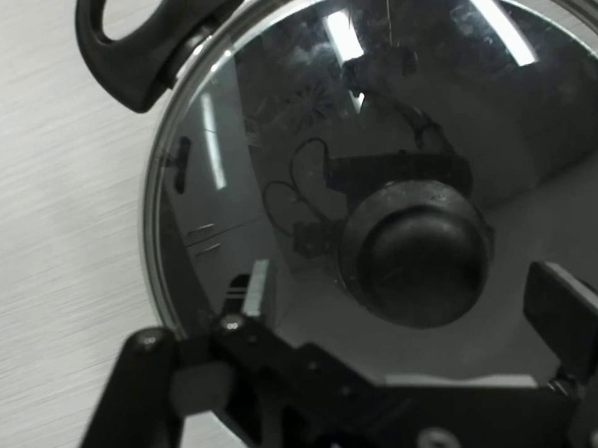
Question: Is it more than 15 cm from the camera to the spot at pixel column 59, row 129? Answer yes or no.
Answer: Yes

Question: For this image, determine the depth of the spot at pixel column 4, row 106.
Answer: 34.0 cm

Question: Let me know how far beyond the spot at pixel column 458, row 274 the spot at pixel column 533, row 378 sits along the viewing direction.
Answer: 6.7 cm

Question: How far is the spot at pixel column 390, row 287 from where the picture was taken?
Answer: 16.0 cm

Question: Figure out whether the spot at pixel column 464, row 289 or the spot at pixel column 202, row 351 is nearer the camera.
Answer: The spot at pixel column 202, row 351

Question: Determine the distance from the spot at pixel column 533, row 378 to the spot at pixel column 4, row 106.
Answer: 38.5 cm

